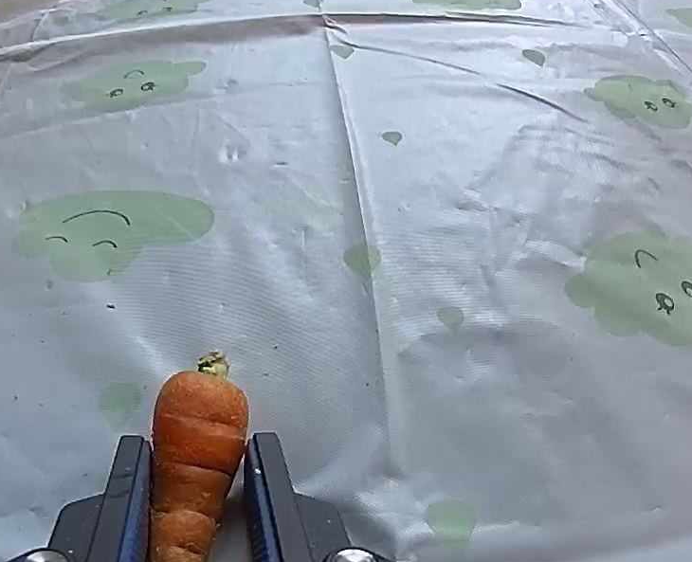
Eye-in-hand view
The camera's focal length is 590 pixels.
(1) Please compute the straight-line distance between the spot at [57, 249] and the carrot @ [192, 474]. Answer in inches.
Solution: It comes to 4.0 inches.
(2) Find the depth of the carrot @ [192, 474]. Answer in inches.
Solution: It's roughly 4.2 inches from the lens.
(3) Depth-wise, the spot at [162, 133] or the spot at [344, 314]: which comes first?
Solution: The spot at [344, 314] is nearer the lens.
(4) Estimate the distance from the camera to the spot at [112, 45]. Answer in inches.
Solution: About 10.6 inches from the camera.
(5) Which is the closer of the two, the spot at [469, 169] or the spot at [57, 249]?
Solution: Pretty sure it's the spot at [57, 249].
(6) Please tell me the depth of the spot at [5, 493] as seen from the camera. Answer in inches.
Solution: It's about 4.5 inches away.
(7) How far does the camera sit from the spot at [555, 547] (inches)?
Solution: Roughly 4.4 inches from the viewpoint.
